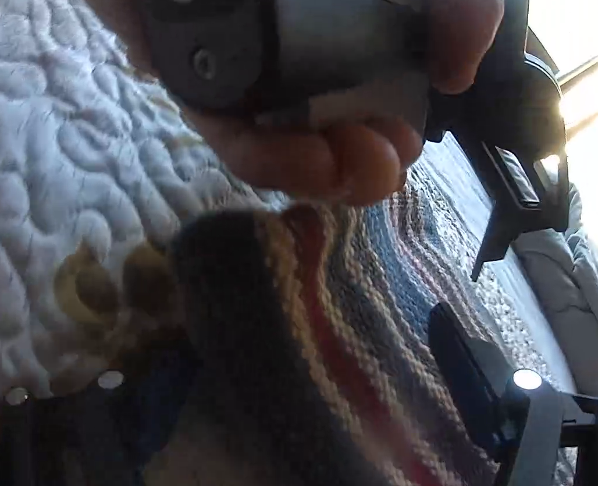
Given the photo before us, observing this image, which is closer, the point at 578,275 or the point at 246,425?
the point at 246,425

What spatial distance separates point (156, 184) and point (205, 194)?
0.02 m

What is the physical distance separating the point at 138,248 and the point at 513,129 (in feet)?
0.50

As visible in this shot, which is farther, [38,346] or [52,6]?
[52,6]

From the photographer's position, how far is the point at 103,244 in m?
0.10

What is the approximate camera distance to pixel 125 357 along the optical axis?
9.1 centimetres

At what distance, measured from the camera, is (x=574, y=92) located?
116.6cm

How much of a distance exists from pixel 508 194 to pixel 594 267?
28.28 inches

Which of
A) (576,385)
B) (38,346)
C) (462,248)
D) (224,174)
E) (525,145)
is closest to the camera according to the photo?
(38,346)

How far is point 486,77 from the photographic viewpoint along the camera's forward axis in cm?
11.1

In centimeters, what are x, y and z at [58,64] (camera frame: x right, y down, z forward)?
(-10.2, -7.1, 10.9)

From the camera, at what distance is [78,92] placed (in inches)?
4.49

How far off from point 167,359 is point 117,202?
0.06 meters

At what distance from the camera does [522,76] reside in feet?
0.34

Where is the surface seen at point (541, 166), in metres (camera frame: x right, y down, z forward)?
(0.116, -0.035, 0.140)

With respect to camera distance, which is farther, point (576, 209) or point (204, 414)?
point (576, 209)

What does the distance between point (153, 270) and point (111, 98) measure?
0.252 ft

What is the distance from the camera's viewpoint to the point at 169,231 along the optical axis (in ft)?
0.40

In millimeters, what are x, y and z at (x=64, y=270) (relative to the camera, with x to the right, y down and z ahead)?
(-69, 9, 89)

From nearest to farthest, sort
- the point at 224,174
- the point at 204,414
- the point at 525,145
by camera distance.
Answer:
the point at 204,414 → the point at 525,145 → the point at 224,174

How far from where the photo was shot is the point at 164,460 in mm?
82

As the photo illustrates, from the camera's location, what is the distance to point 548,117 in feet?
0.36

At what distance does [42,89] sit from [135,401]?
4.54 inches
